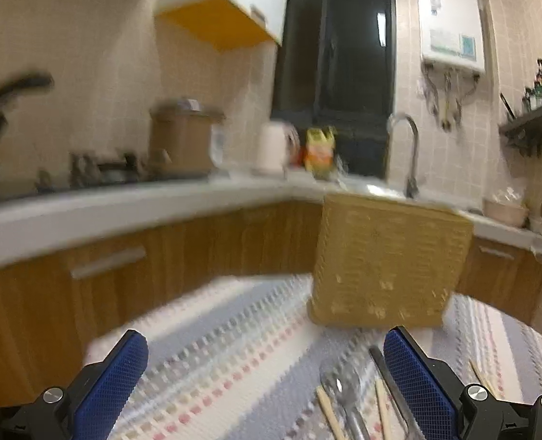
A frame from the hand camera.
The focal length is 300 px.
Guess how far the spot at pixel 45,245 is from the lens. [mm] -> About 276 mm from the camera.
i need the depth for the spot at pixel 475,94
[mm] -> About 1180 mm.
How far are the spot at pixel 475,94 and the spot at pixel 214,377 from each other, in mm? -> That's roughly 1684 mm.
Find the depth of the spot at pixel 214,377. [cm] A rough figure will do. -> Around 22 cm.
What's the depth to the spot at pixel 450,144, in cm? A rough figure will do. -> Approximately 130 cm.
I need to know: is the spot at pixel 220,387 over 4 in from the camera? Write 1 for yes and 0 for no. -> 1
